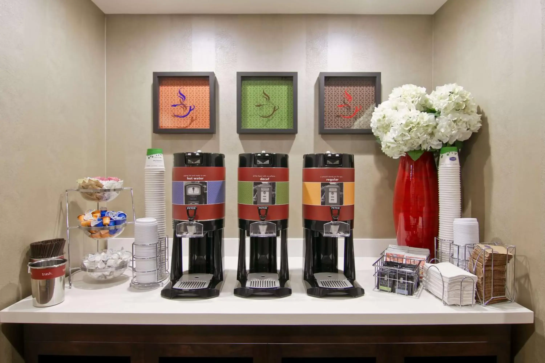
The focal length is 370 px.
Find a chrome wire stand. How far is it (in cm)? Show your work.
Location: (98, 240)
Endpoints: (68, 287), (117, 187)
Size in the image = √((117 - 68)² + (287 - 187)²) = 111 px
True size ≈ 45.0 cm
Distance from the camera = focal length · true size / size in the image = 370 · 45.0 / 111 = 150.0 cm
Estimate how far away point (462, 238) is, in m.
1.33
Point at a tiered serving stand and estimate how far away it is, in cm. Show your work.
Location: (98, 229)
Endpoints: (71, 287), (108, 189)
Size in the image = √((108 - 71)² + (287 - 189)²) = 105 px
True size ≈ 41.1 cm
Distance from the camera = focal length · true size / size in the image = 370 · 41.1 / 105 = 144.8 cm
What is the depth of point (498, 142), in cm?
134.5
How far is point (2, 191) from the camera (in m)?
1.20
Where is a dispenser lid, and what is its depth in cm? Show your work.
Location: (198, 159)
Endpoints: (173, 159), (224, 159)
Size in the image = 224 - 173 = 51 px
True size ≈ 18.6 cm
Distance from the camera = focal length · true size / size in the image = 370 · 18.6 / 51 = 134.9 cm
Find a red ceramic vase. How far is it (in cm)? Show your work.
Location: (416, 202)
Endpoints: (416, 246), (418, 158)
Size in the image = √((418 - 416)² + (246 - 158)²) = 88 px
True size ≈ 37.4 cm
Distance from the camera = focal length · true size / size in the image = 370 · 37.4 / 88 = 157.2 cm
